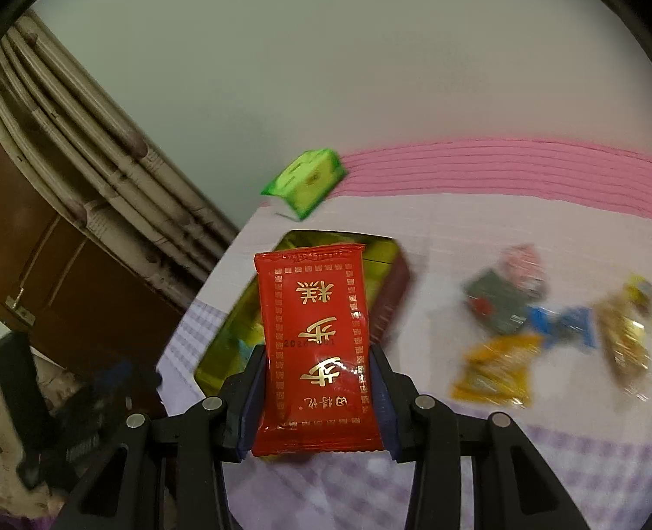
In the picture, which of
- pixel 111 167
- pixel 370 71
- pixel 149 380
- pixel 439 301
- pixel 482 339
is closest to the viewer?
pixel 149 380

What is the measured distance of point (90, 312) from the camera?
0.744 metres

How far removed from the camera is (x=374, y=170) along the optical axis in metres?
0.441

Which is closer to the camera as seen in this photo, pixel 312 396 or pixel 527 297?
pixel 312 396

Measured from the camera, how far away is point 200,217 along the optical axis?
3.296ft

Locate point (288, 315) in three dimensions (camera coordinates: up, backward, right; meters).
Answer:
(-0.021, -0.110, -0.016)

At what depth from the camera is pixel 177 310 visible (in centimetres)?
100.5

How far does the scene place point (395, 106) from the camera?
1.277 feet

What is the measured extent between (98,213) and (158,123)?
0.388 meters

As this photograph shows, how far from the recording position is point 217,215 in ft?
3.456

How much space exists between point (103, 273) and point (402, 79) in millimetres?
1092

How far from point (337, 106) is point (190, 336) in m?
0.503

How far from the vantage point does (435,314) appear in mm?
231

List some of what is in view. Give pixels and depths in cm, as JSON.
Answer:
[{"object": "tray", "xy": [228, 336], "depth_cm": 31.4}]

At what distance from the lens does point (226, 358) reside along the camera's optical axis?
314 millimetres

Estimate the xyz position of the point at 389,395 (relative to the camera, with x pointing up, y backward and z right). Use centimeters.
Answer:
(-4.3, -8.1, 2.2)

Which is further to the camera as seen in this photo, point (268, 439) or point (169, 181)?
point (169, 181)

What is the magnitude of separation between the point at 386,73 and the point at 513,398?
452mm
